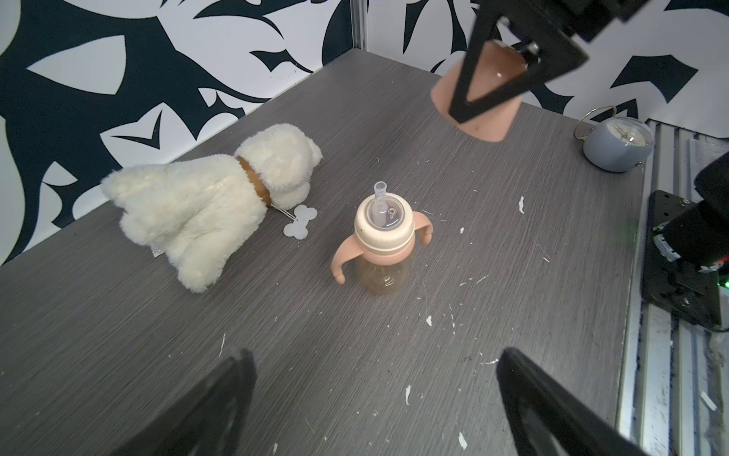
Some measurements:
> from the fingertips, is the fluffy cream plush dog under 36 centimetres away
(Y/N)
Y
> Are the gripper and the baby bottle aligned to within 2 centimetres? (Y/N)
N
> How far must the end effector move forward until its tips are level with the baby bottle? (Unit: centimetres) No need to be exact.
14 centimetres
